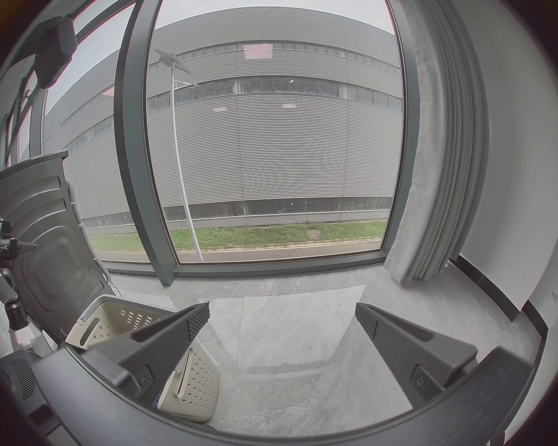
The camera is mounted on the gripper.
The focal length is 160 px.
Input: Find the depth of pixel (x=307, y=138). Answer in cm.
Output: 70.3
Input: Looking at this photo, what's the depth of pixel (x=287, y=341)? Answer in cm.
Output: 54.4
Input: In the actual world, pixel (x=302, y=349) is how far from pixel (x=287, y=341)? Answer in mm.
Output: 70
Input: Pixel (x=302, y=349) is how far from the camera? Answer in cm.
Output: 50.8
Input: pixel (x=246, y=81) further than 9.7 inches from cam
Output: yep
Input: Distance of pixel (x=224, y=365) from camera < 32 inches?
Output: yep
